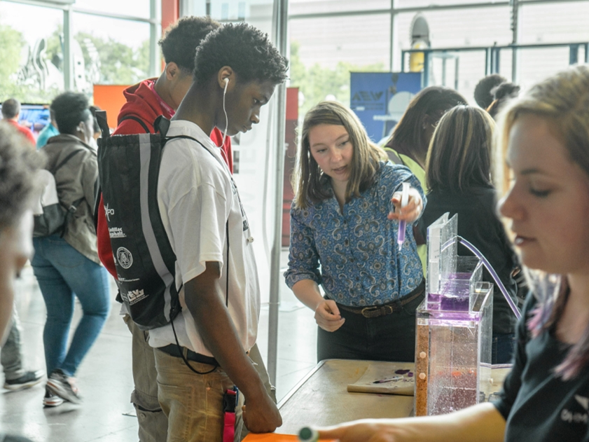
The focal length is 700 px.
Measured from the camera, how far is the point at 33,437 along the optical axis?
331 centimetres

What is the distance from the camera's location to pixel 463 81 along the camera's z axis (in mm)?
9246

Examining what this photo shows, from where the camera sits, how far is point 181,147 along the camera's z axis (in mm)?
1513

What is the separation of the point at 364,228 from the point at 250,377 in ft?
2.75

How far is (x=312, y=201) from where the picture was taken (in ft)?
7.59

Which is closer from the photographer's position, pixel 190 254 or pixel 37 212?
pixel 190 254

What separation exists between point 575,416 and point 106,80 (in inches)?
386

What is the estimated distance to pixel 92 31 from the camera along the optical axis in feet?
31.6

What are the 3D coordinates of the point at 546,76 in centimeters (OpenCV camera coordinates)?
(31, -18, 86)

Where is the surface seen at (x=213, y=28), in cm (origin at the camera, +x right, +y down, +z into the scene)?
(-25, -60, 220)

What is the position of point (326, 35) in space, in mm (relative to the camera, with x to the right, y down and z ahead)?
(483, -2774, 10520)

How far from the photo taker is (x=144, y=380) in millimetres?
1885

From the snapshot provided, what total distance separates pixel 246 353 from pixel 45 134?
5294mm

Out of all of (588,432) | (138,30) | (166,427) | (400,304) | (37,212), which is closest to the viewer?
(588,432)

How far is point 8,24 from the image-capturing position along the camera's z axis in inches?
338

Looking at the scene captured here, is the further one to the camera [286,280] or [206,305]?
[286,280]

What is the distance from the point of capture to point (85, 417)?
363 cm

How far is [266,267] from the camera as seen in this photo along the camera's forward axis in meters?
3.91

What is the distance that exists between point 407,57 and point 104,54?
4149 mm

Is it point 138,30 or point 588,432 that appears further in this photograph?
point 138,30

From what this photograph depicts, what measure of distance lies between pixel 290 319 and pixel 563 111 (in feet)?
16.9

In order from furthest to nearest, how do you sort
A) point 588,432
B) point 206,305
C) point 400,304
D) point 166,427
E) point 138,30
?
point 138,30, point 400,304, point 166,427, point 206,305, point 588,432

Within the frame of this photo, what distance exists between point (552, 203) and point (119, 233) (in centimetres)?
104
